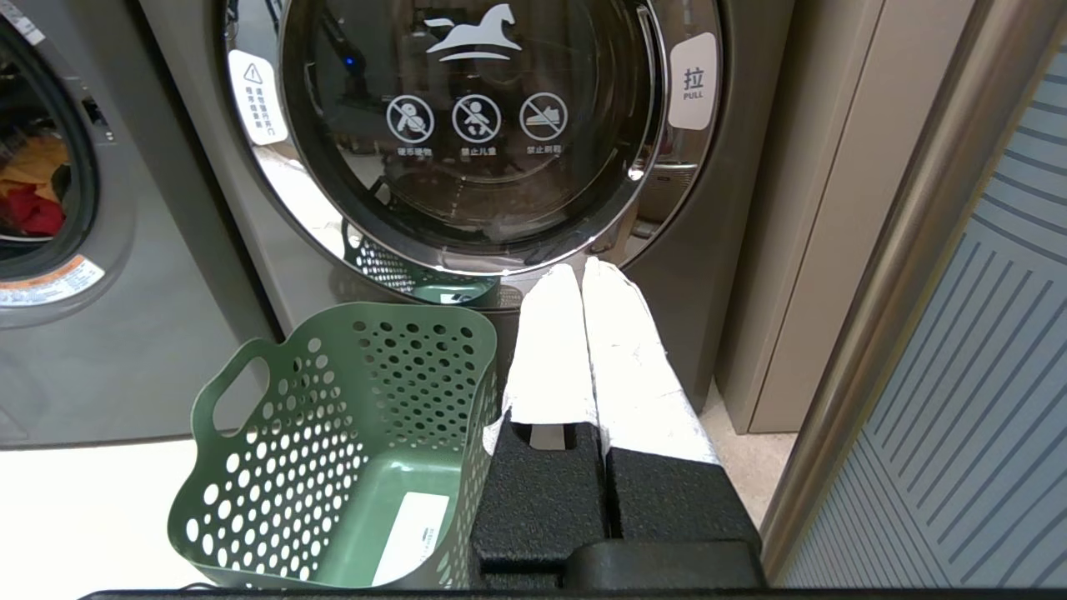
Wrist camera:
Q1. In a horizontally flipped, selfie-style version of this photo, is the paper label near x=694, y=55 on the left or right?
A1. Left.

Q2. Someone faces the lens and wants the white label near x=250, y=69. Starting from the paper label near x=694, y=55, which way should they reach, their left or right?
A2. Right.

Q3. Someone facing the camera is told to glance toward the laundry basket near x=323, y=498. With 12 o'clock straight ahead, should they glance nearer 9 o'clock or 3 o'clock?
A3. 3 o'clock.

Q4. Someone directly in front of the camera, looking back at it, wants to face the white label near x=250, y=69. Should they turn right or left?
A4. Right.

